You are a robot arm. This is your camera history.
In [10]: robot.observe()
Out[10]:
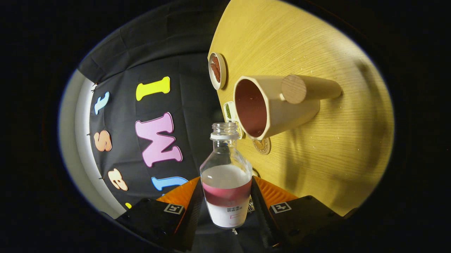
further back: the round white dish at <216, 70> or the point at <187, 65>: The point at <187, 65>.
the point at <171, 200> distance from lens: 3.2 inches.
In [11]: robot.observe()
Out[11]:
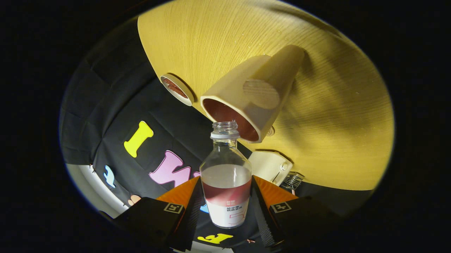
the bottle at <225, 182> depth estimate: 4.2 inches.
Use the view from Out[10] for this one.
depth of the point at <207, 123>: 28.1 inches.
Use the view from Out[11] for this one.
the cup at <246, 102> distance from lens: 3.7 inches.
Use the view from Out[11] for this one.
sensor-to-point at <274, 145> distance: 16.1 inches.
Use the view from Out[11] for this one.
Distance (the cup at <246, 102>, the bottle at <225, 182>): 3.6 inches.
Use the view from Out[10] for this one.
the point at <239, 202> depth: 4.4 inches.
